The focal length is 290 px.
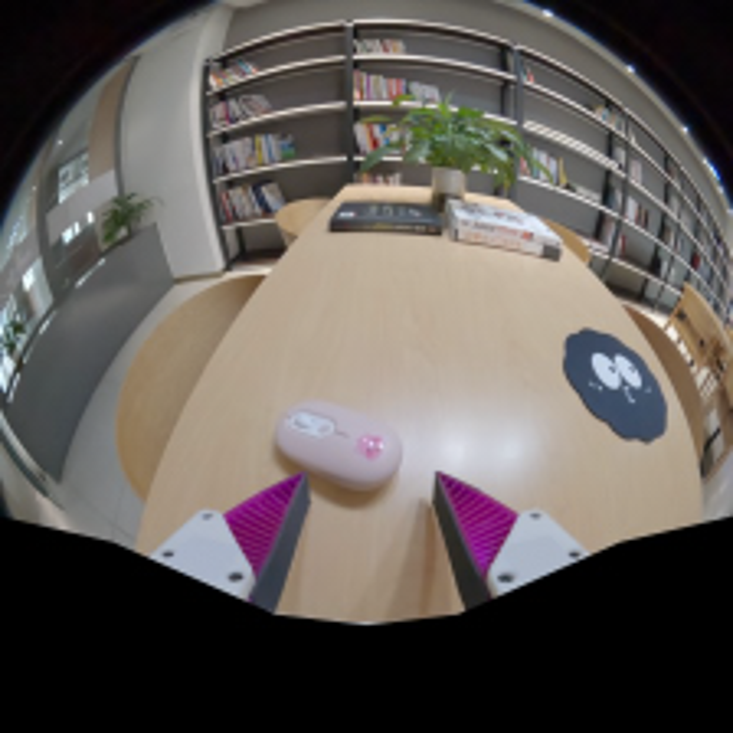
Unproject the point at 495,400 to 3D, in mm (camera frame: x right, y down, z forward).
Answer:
(127, 35, 263)

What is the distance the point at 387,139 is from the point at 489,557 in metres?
2.079

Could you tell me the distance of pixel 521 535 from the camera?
81 mm

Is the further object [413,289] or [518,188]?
[518,188]

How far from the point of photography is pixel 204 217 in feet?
5.743

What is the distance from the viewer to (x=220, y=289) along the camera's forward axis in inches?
19.25

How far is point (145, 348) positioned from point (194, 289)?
215.8 cm

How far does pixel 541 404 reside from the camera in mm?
257

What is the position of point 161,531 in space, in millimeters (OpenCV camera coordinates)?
(-178, 144, 164)

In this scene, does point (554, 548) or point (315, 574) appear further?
point (315, 574)

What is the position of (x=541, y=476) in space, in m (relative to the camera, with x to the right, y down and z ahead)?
(0.153, 0.097, 0.203)

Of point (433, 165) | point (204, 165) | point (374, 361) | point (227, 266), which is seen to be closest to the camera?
point (374, 361)

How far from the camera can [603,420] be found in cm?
23.3

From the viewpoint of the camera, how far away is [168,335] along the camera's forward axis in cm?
40.6

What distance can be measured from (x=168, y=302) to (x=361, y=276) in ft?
7.709

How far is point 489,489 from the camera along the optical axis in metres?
0.202

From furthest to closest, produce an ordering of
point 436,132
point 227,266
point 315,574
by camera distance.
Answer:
point 227,266 → point 436,132 → point 315,574

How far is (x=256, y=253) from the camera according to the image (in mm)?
2350

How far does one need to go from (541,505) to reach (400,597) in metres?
0.135

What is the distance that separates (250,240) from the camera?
2.341 meters

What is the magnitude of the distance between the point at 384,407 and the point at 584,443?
213 mm

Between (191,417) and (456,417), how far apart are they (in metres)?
0.263

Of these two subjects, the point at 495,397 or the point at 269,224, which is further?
the point at 269,224
